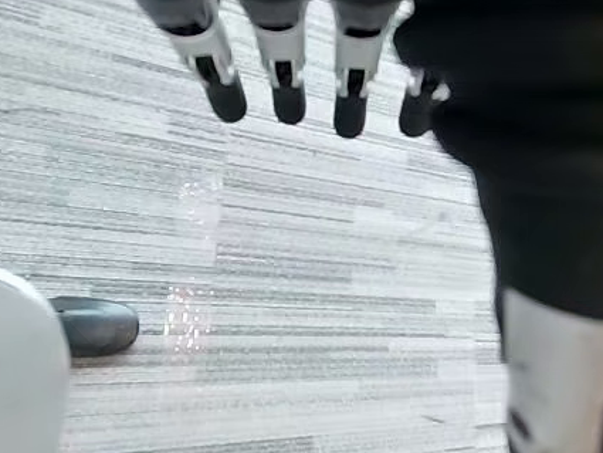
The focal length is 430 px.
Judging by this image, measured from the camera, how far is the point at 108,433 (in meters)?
0.561

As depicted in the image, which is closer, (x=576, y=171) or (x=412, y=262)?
(x=576, y=171)

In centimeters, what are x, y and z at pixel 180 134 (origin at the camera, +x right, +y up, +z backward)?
(-17.5, 13.5, -63.0)

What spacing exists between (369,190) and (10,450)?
602 millimetres

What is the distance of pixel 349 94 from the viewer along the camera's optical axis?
168mm

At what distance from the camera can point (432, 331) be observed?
29.73 inches

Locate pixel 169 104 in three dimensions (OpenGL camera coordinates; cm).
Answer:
(-19.2, 17.9, -62.9)

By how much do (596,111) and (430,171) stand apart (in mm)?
773

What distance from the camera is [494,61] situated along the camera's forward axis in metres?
0.057

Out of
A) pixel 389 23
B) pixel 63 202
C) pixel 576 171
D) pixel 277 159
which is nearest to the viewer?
pixel 576 171

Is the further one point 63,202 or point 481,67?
point 63,202

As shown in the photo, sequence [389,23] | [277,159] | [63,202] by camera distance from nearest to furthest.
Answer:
1. [389,23]
2. [63,202]
3. [277,159]

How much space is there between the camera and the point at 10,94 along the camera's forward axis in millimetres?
556

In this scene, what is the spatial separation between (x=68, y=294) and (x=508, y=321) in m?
0.582

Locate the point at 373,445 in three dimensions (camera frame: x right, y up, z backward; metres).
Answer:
(0.114, -0.340, -0.691)

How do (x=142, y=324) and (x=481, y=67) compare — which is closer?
(x=481, y=67)

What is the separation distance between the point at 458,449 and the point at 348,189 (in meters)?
0.485

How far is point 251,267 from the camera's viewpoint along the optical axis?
64.9 centimetres

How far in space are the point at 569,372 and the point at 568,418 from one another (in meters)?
0.012

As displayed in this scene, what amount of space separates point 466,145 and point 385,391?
70.7 cm

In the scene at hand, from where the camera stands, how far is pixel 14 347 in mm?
223

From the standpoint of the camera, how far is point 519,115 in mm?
60

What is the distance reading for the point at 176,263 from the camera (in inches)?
24.01
